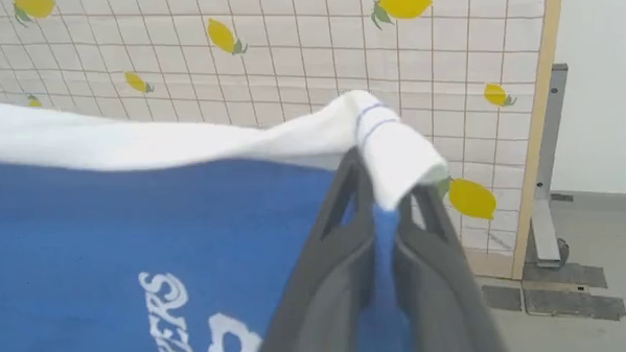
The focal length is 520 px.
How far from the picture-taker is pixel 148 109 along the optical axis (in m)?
0.920

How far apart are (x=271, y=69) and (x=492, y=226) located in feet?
1.518

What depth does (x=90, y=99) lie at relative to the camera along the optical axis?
3.115 ft

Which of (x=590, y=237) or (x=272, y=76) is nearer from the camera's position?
(x=272, y=76)

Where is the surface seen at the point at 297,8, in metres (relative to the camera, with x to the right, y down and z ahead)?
(-0.022, -0.241, 0.724)

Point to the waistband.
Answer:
(114, 140)

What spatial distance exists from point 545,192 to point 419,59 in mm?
468

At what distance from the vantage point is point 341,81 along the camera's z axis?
76.3 cm

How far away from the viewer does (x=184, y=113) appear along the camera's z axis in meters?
0.903

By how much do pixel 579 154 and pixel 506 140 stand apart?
29.0 centimetres

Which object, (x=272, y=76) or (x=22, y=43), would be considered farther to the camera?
(x=22, y=43)

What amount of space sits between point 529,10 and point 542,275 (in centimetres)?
55.2

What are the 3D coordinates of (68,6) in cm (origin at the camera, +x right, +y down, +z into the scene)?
(-38.6, -26.9, 82.6)

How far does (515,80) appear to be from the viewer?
69.9 cm

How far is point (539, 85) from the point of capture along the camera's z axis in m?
0.692

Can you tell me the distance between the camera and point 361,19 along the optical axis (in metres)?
0.706

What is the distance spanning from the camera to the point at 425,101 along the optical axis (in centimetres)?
76.3

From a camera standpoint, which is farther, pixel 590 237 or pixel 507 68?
pixel 590 237
